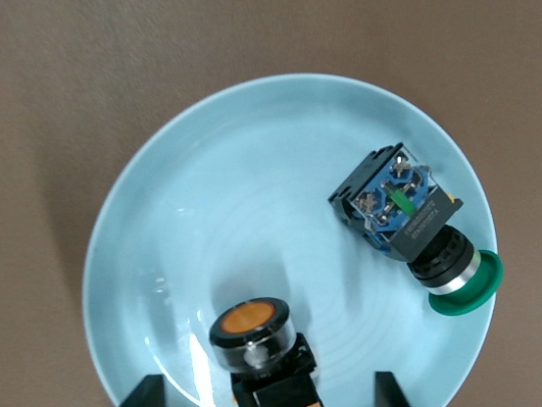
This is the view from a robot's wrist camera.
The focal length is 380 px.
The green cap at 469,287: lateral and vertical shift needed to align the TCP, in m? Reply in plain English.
It needs 0.089m right and 0.040m up.

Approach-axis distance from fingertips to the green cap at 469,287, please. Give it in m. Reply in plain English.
Approximately 0.011m.

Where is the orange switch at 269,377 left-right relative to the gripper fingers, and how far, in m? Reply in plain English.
I'd say 0.001m left.

